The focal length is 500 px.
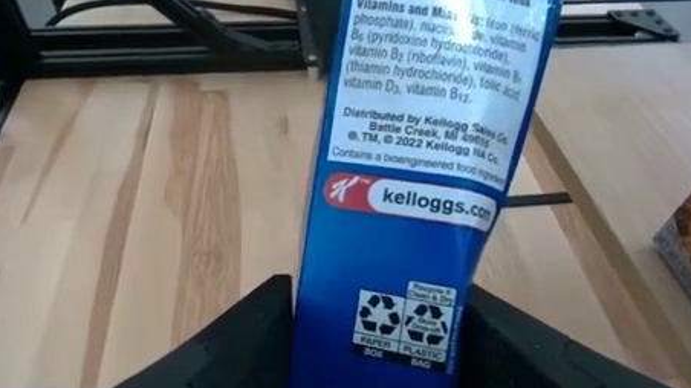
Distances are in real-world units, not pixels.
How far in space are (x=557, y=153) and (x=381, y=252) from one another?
211 millimetres

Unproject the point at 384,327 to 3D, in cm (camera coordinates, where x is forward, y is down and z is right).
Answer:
(8.7, 2.4, 0.7)

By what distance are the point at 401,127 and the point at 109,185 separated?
0.401 metres

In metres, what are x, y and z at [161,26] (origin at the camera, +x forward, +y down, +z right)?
(0.566, -0.193, -0.213)

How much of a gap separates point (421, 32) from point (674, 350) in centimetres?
18.2

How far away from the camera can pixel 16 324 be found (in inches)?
12.84

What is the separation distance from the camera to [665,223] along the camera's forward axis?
0.233m

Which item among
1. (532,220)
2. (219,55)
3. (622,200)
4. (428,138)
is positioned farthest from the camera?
(219,55)

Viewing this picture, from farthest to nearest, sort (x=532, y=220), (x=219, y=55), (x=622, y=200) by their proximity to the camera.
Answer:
1. (x=219, y=55)
2. (x=532, y=220)
3. (x=622, y=200)

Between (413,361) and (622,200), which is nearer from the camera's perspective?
(413,361)

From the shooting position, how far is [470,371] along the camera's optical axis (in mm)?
89

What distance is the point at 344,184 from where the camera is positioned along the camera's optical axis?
0.087 meters

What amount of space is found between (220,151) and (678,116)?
0.350m

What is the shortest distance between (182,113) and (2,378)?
0.286 metres

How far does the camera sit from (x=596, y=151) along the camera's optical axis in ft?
0.869

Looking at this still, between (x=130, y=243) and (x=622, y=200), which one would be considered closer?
(x=622, y=200)

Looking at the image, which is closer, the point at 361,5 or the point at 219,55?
the point at 361,5

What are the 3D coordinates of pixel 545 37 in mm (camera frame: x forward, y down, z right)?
(84, -26, 33)

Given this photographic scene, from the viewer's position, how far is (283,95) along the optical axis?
20.78 inches

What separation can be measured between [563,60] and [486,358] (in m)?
0.288

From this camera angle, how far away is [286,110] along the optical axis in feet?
1.679

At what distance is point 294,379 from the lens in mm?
90

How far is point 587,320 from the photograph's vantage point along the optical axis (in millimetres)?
364
